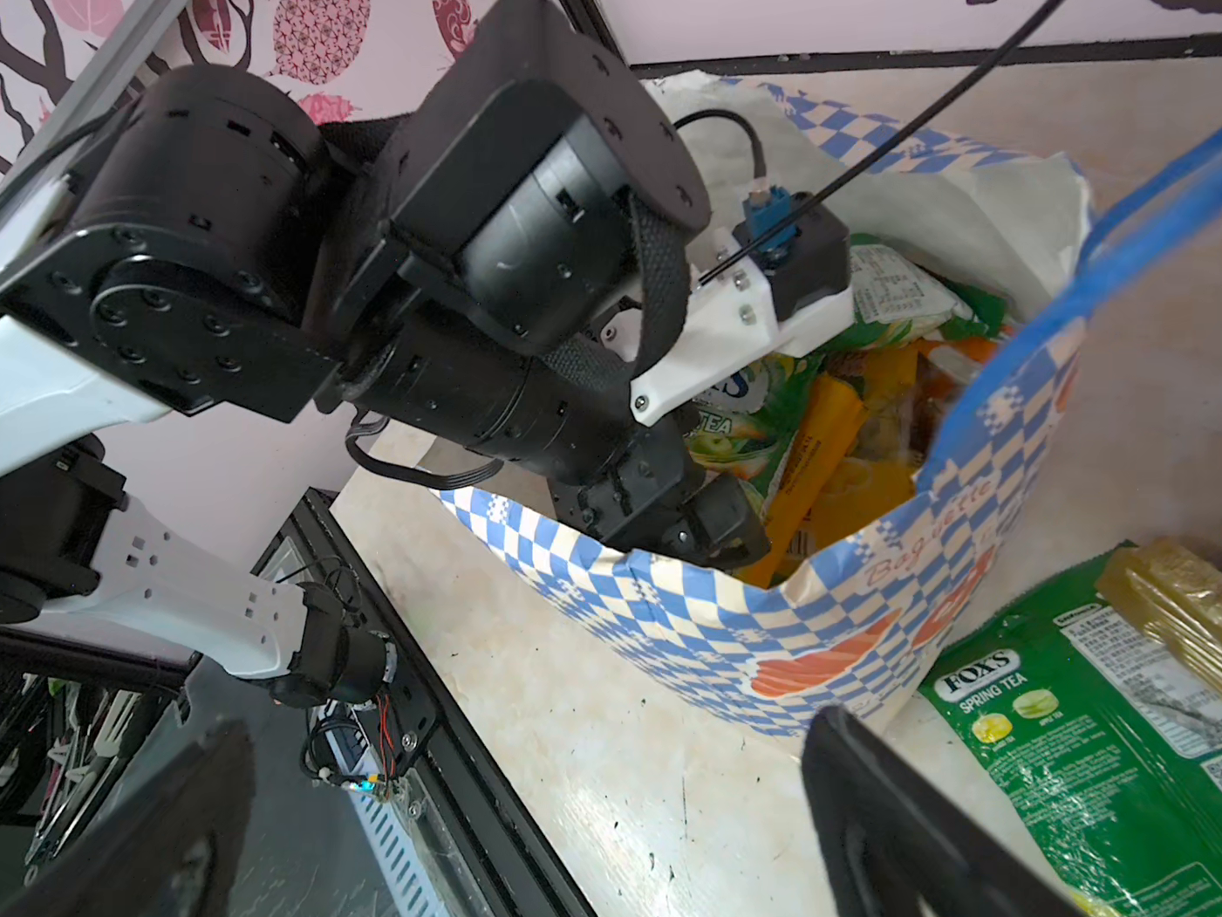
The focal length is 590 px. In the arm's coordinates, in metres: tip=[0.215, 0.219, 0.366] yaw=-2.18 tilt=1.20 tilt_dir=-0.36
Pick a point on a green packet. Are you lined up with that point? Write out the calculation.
Green packet: at (1135, 774)
Spot straight below the gripper: (878, 864)
Gap right in the picture: about 0.123 m
Gap up in the picture: about 0.027 m
Picture right, in the arm's axes = (cos(yaw), sin(yaw)) = (cos(-2.18), sin(-2.18)) = (-0.572, -0.820)
Picture up, in the arm's axes = (-sin(yaw), cos(yaw)) = (0.820, -0.572)
Move = gap right * picture right + gap up * picture up = 0.123 * (-0.572, -0.820) + 0.027 * (0.820, -0.572) = (-0.048, -0.116) m
Target = tip + move = (0.215, 0.219) + (-0.048, -0.116) = (0.167, 0.103) m
Distance to move = sqrt((-0.048)^2 + (-0.116)^2) = 0.126 m
Lined up (within 0.02 m)? 0.126 >= 0.02, so no
